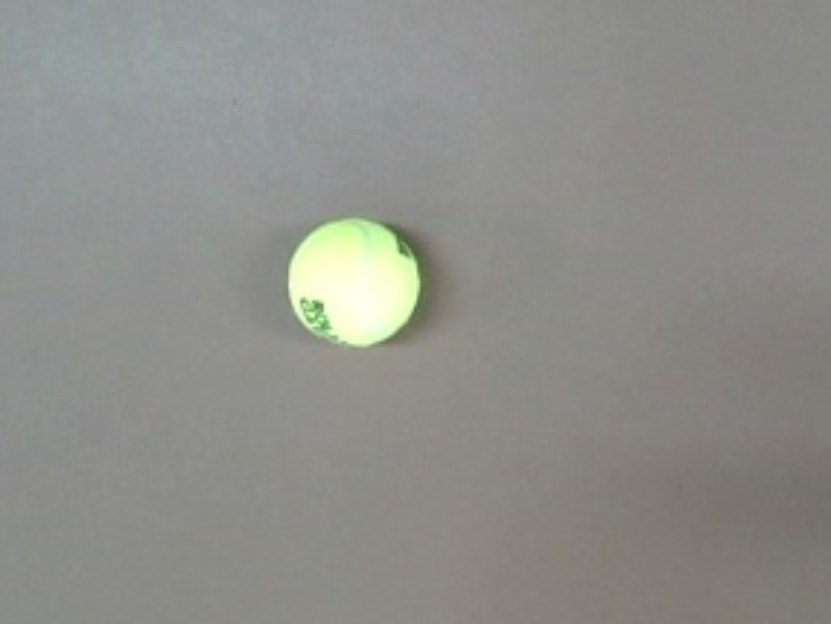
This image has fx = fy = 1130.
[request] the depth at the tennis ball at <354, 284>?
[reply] 57.9 cm, roughly.
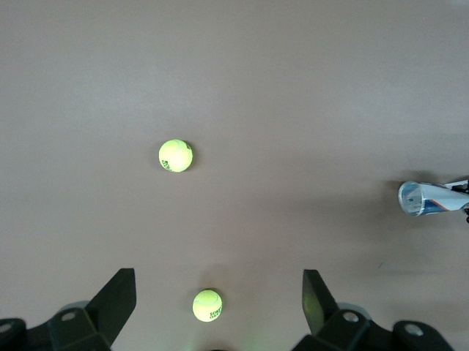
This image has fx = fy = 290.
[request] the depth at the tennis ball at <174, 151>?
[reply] 56.7 cm, roughly.
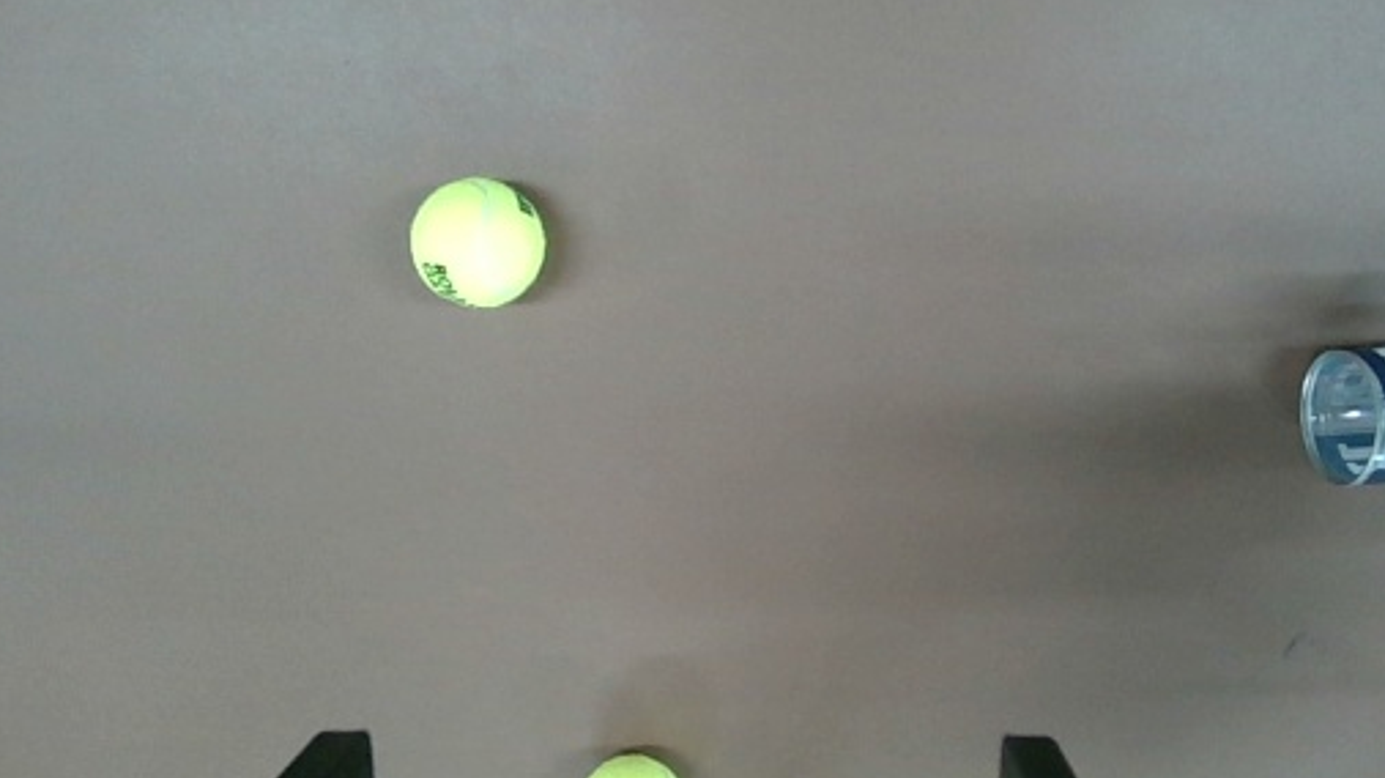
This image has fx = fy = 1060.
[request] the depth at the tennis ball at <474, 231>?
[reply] 53.4 cm, roughly.
